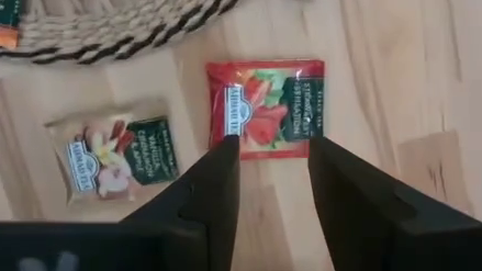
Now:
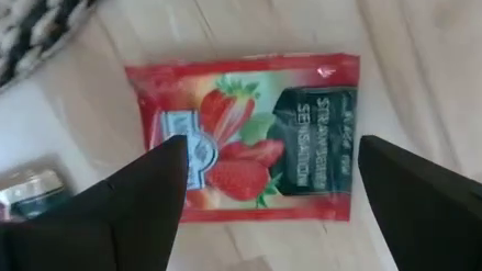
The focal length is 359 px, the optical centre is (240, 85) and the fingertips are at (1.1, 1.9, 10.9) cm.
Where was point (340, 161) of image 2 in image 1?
[316, 120]
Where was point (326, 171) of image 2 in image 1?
[309, 126]
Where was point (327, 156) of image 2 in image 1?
[309, 117]
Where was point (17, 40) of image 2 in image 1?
[176, 23]
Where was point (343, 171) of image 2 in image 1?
[318, 126]
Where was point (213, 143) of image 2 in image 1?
[250, 106]
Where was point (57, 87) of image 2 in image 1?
[183, 55]
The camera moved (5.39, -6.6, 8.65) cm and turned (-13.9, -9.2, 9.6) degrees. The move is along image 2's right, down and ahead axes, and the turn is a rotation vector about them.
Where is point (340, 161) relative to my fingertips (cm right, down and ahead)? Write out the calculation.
In image 1: (316, 120)
Lens distortion: small
Corrected for the turn = (316, 120) rotated by (13.9, 9.2, -9.6) degrees = (378, 13)
Disparity in y = 13 - 161 = -148 px
Pixels from centre = 13 - 85 = -72 px
Depth = (focal length * move down - pixels from centre * move ahead) / disparity = (359 * (-6.6) - (-72) * 8.65) / (-148) = (-2369.4 - (-622.8)) / (-148) = -1746.6 / (-148) = 11.8 cm
Right of the camera = (x - centre x) * depth / focal length = (340 - 240) * 11.8 / 359 = 3.3 cm
Down from the camera = (y - centre y) * depth / focal length = (161 - 85) * 11.8 / 359 = 2.5 cm
Offset = (right, down, depth) - fingertips = (3.3, 2.5, 11.8) - (1.1, 1.9, 10.9) = (2.2, 0.6, 0.9) cm
Would closing now pinch that exact spot? maybe
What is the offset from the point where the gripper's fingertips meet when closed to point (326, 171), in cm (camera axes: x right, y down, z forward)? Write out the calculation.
In image 1: (309, 126)
Lens distortion: small
Corrected for the turn = (309, 126) rotated by (13.9, 9.2, -9.6) degrees = (371, 21)
Disparity in y = 21 - 171 = -150 px
Pixels from centre = 21 - 85 = -64 px
Depth = (focal length * move down - pixels from centre * move ahead) / disparity = (359 * (-6.6) - (-64) * 8.65) / (-150) = (-2369.4 - (-553.6)) / (-150) = -1815.8 / (-150) = 12.1 cm
Right of the camera = (x - centre x) * depth / focal length = (326 - 240) * 12.1 / 359 = 2.9 cm
Down from the camera = (y - centre y) * depth / focal length = (171 - 85) * 12.1 / 359 = 2.9 cm
Offset = (right, down, depth) - fingertips = (2.9, 2.9, 12.1) - (1.1, 1.9, 10.9) = (1.8, 1.0, 1.2) cm
Would closing now pinch that exact spot? maybe
